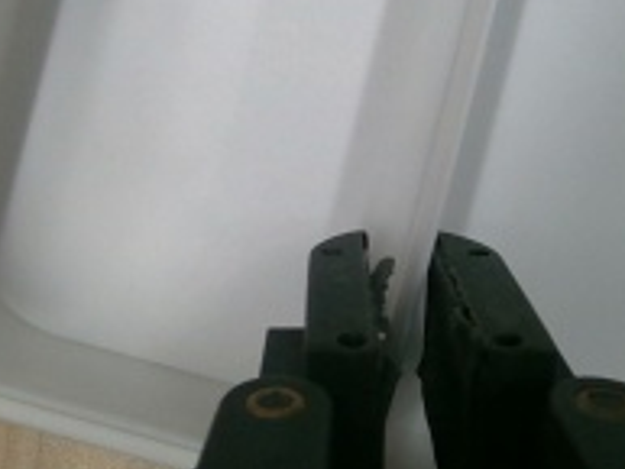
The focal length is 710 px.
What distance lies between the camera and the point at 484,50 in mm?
106

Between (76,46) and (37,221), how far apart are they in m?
0.028

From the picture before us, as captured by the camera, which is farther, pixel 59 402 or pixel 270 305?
pixel 270 305

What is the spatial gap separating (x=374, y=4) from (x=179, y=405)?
6.6 centimetres

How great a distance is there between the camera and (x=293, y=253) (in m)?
0.108

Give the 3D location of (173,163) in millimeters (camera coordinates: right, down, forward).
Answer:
(-21, -11, 109)

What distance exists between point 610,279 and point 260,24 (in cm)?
7.1

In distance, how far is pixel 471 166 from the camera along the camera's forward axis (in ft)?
0.355

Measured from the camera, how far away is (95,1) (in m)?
0.111

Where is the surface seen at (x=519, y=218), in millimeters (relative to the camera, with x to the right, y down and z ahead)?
(32, -2, 108)

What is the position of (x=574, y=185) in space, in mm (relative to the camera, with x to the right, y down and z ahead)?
(40, -7, 107)

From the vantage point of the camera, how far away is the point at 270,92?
0.378 ft

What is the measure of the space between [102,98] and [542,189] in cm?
6.9

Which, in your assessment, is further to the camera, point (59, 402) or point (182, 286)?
point (182, 286)

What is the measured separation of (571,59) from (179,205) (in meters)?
0.064

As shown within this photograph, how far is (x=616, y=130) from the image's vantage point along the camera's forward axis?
107 mm

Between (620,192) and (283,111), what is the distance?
5.3 cm

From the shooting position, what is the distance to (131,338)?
0.357ft

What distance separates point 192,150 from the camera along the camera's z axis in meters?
0.109

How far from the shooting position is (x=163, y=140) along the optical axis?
4.30 inches
